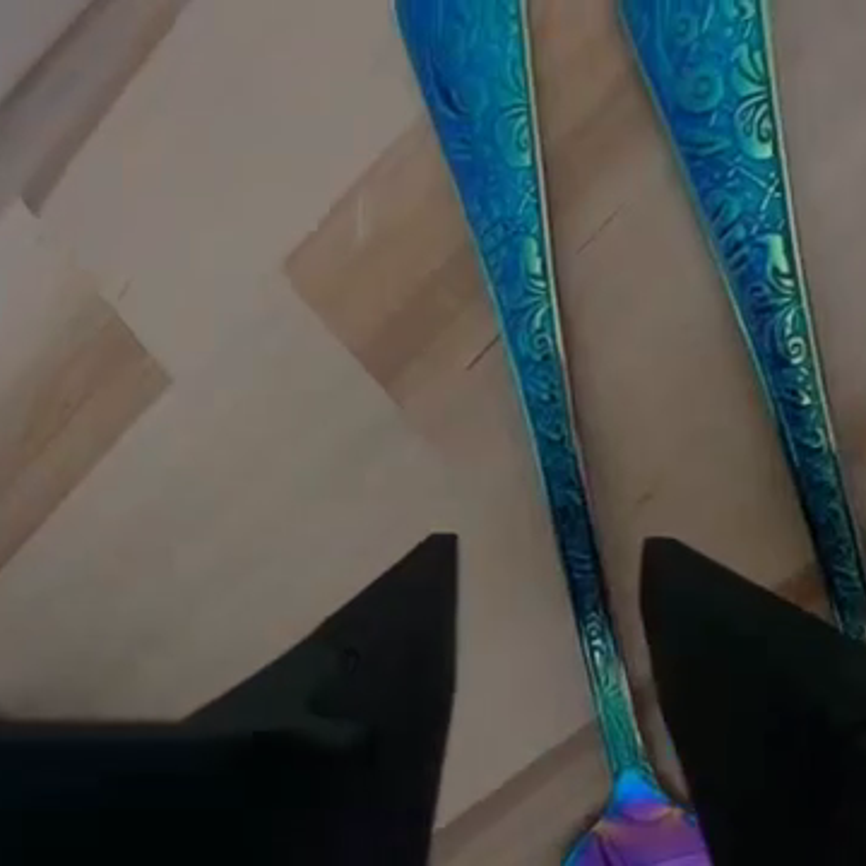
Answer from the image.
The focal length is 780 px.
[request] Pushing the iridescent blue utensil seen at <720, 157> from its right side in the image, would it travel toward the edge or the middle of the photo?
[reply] The middle
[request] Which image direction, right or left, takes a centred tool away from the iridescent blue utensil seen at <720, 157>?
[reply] Left
